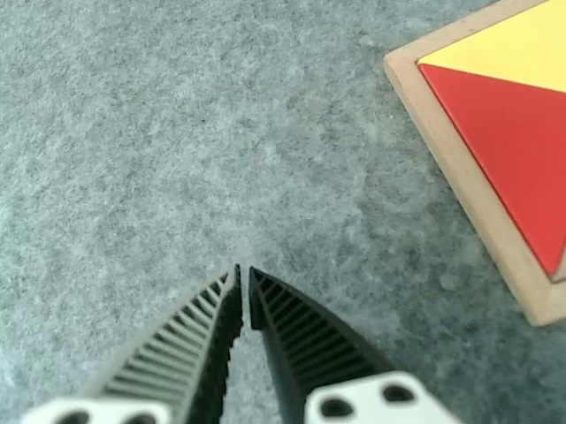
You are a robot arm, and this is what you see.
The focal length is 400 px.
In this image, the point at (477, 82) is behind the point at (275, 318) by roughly 3.6 cm.
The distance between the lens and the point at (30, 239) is 17.6 cm.
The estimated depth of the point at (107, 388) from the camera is 8.1 cm.
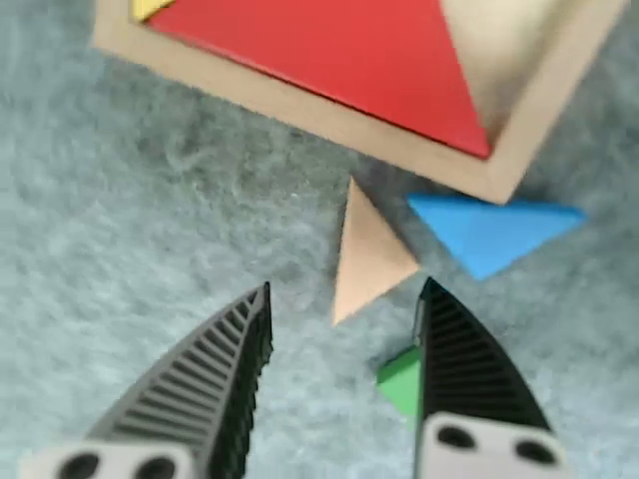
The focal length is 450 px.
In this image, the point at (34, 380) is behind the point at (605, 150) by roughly 4.7 cm.
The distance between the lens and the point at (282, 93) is 12.0 cm.
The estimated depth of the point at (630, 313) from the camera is 14.7 cm.
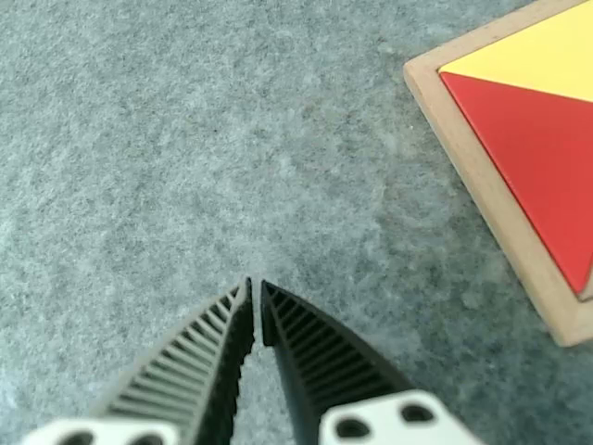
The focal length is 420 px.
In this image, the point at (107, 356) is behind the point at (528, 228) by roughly 3.0 cm.
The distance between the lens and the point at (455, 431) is 6.9 cm.
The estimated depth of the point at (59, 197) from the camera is 18.1 cm.
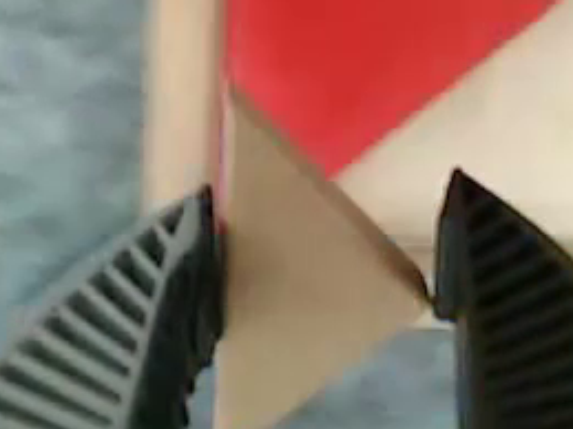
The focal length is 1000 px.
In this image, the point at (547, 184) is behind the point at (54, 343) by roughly 7.4 cm.
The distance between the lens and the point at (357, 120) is 16.1 cm.
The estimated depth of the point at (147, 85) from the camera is 16.2 cm.
